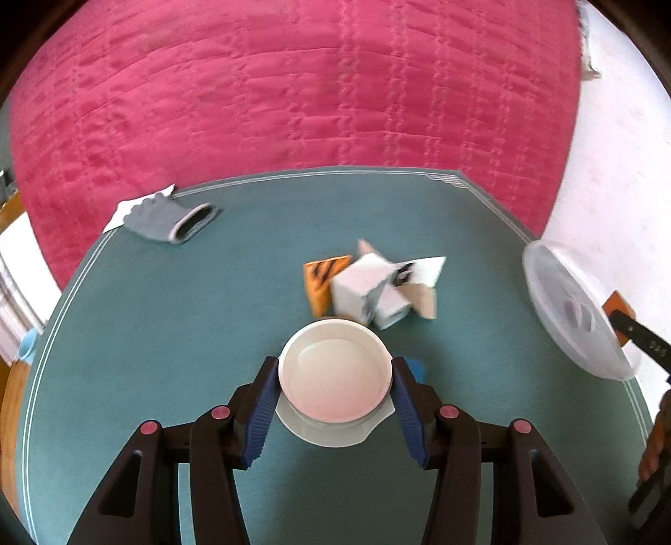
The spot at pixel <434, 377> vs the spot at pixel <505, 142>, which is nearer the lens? spot at pixel <434, 377>
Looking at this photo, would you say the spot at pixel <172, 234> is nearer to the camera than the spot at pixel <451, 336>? No
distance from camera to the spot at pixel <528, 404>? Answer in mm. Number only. 153
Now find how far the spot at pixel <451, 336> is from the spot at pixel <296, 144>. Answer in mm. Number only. 432
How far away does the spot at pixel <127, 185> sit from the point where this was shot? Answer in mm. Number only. 378
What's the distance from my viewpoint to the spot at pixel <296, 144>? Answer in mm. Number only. 433
